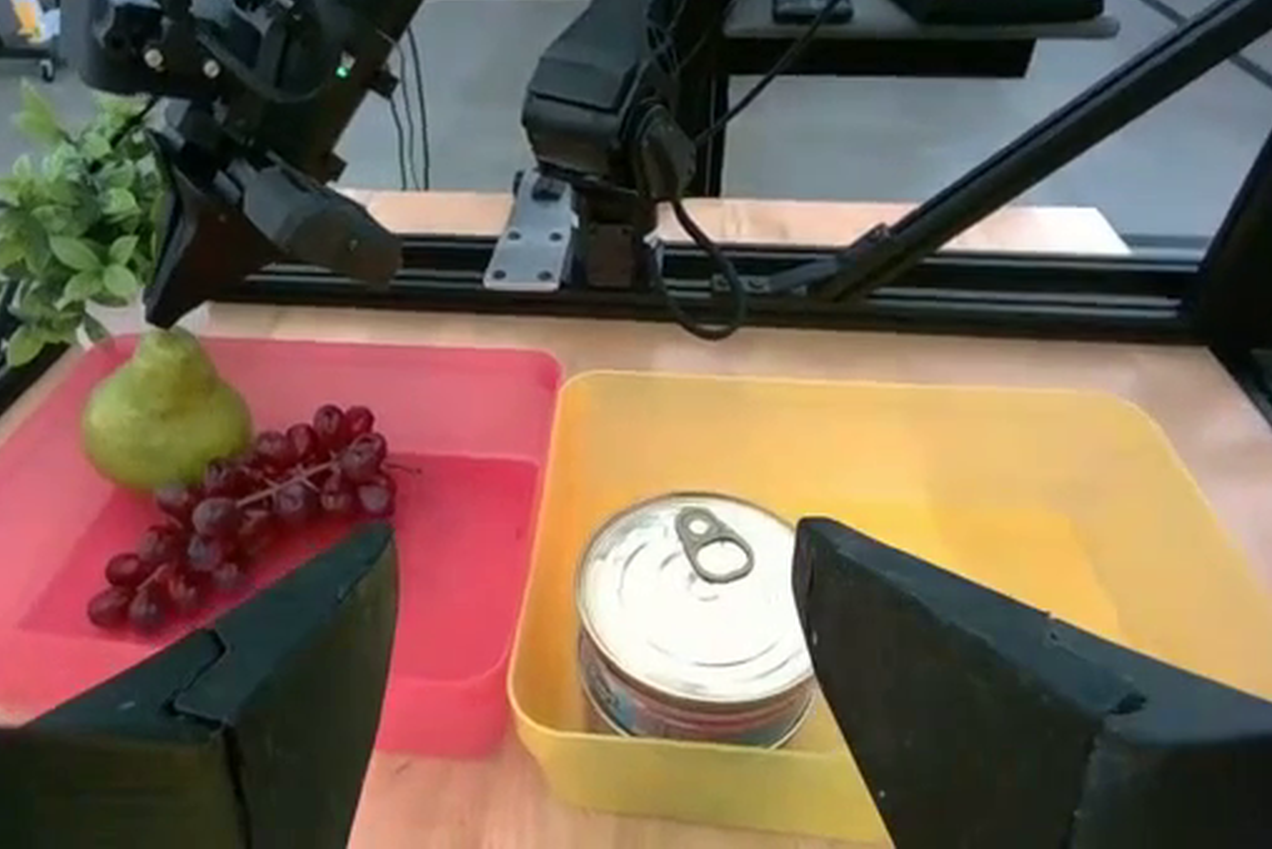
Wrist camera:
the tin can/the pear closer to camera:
the tin can
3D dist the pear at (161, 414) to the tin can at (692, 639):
10.5 inches
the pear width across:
2.7 inches
